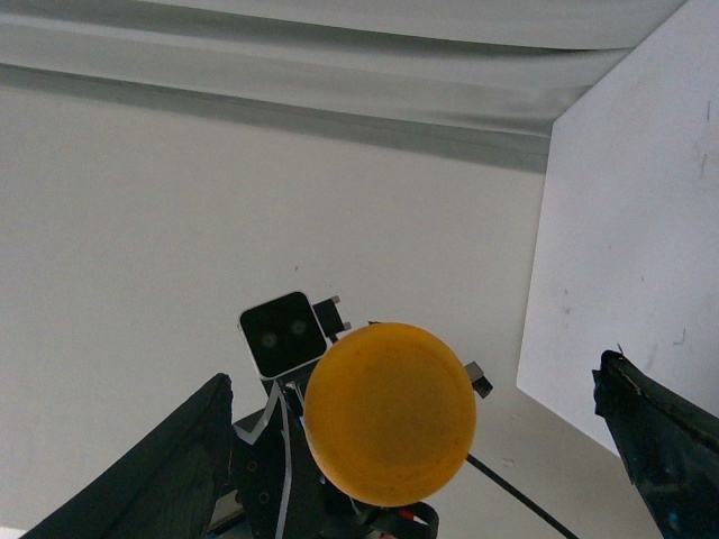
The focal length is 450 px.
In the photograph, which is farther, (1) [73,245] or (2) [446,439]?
(1) [73,245]

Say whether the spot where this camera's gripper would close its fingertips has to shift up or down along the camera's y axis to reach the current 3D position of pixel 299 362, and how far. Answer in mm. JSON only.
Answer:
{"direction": "down", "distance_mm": 25}

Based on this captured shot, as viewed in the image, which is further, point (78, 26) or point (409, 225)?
point (409, 225)

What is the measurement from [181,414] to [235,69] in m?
0.70

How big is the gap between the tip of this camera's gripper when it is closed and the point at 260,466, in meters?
0.12

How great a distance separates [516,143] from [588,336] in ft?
1.32

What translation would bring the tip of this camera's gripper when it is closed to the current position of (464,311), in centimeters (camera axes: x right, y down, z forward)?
(18.8, 4.7, 74.2)

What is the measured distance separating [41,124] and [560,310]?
3.206 ft

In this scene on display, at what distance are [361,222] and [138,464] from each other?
0.78 meters

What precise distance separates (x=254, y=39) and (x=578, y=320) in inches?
22.93

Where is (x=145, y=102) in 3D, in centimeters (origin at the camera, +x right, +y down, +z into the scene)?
(-39.8, -32.0, 82.3)

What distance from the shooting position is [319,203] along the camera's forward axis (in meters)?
0.83

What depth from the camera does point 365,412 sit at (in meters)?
0.09

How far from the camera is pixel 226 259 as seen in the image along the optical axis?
84.1cm

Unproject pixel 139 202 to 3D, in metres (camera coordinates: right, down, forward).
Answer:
(-0.415, -0.136, 0.837)

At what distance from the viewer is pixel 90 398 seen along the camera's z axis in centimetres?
86.1

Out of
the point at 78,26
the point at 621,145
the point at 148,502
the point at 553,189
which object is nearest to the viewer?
the point at 148,502

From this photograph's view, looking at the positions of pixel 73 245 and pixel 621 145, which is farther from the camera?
pixel 73 245

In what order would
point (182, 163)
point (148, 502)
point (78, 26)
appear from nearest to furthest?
point (148, 502)
point (78, 26)
point (182, 163)

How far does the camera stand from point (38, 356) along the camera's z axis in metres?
0.86

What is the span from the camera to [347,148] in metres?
0.82

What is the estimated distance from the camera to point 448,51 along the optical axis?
575 millimetres

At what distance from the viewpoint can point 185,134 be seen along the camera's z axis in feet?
2.71

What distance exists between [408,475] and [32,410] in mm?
1037

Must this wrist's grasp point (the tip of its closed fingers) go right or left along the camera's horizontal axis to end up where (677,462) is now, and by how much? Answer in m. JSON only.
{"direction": "right", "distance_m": 0.047}

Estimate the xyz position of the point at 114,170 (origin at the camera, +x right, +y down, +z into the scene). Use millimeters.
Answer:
(-462, -197, 834)

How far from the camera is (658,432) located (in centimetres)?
8.0
